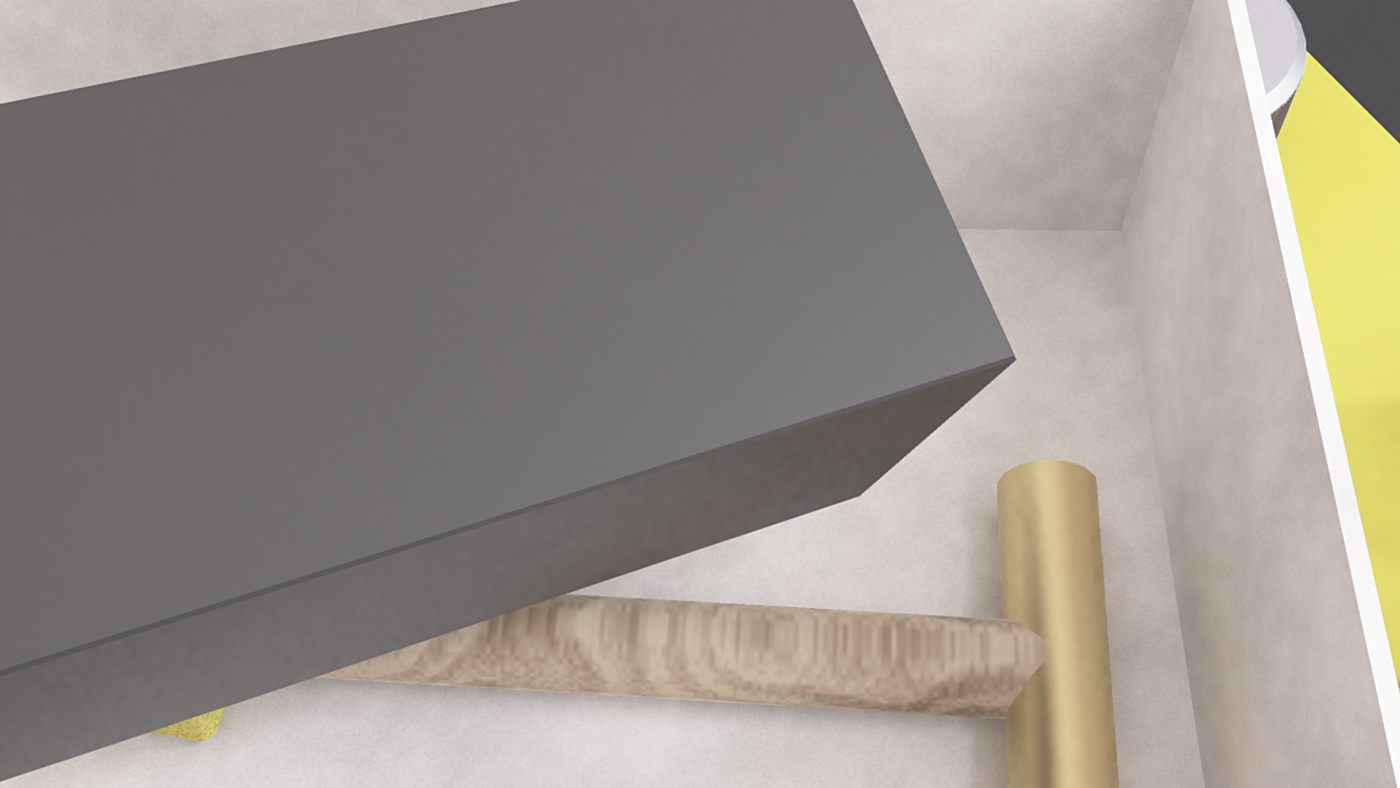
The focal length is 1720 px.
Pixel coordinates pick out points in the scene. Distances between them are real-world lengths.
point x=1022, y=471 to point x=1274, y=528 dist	9 cm
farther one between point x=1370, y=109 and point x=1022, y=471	point x=1370, y=109
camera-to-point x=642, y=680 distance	43 cm
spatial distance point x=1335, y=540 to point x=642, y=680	17 cm
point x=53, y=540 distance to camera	28 cm
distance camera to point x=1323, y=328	52 cm
